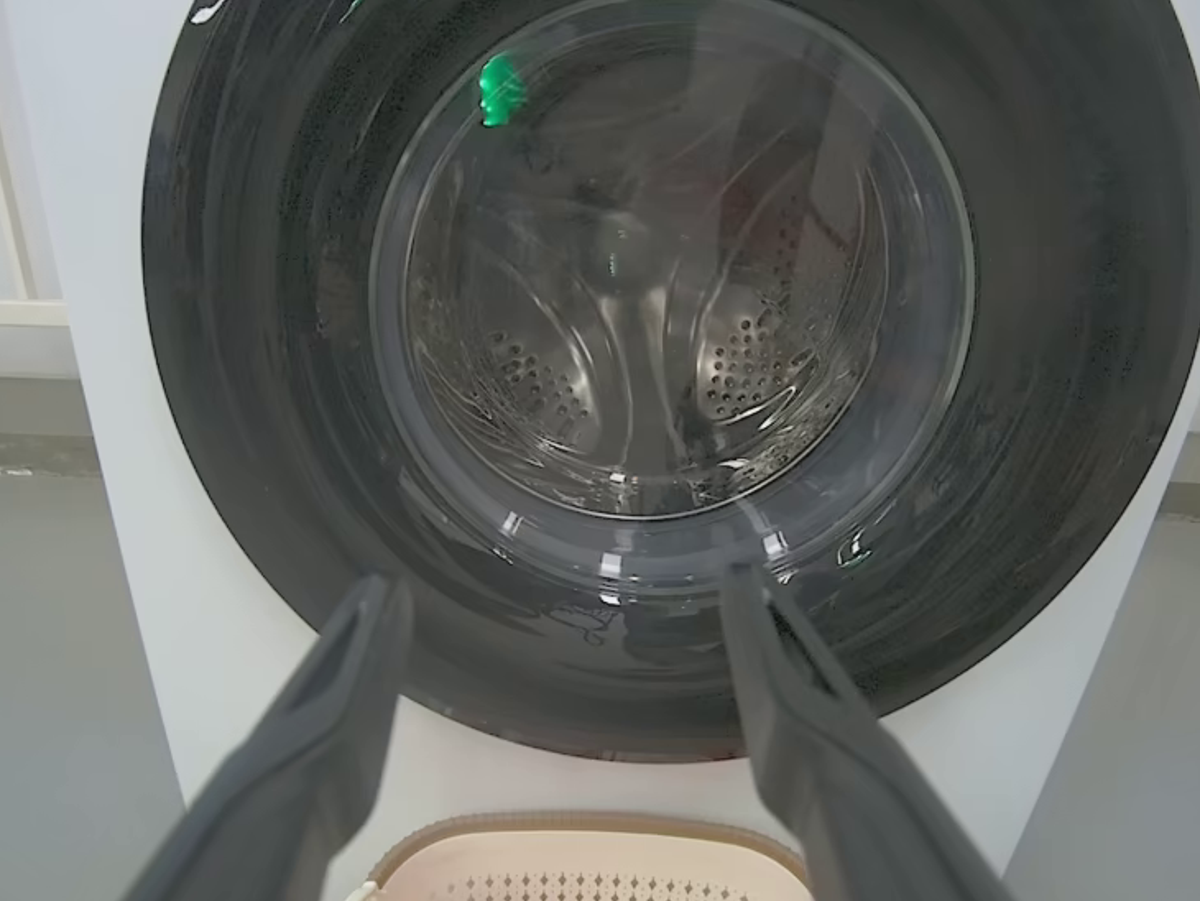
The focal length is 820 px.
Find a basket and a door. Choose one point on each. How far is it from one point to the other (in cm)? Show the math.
Basket: at (592, 865), depth ≈ 53.0 cm
Door: at (1069, 291), depth ≈ 35.0 cm
Offset across the image ≈ 39.8 cm
Depth offset = 53.0 − 35.0 = 18.0 cm
Total distance = √(offset across the image² + depth offset²) = √(39.8² + 18.0²) = 43.7 cm
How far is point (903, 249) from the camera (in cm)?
38.6
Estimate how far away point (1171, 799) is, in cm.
72.0
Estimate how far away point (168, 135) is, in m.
0.320
